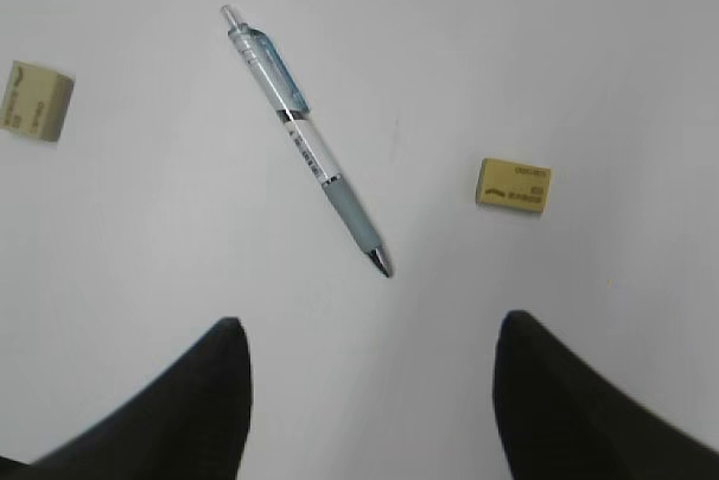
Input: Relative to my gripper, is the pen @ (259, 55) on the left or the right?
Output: left
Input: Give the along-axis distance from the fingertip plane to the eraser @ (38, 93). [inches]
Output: about 6.7 in
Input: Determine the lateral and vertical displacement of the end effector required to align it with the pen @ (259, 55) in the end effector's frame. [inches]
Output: left by 2.0 in, up by 1.5 in
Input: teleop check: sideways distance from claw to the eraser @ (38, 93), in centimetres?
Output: left by 14.8 cm
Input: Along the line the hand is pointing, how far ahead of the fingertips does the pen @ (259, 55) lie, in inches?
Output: about 7.2 in
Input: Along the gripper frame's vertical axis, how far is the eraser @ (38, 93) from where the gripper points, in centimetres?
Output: up by 2.4 cm
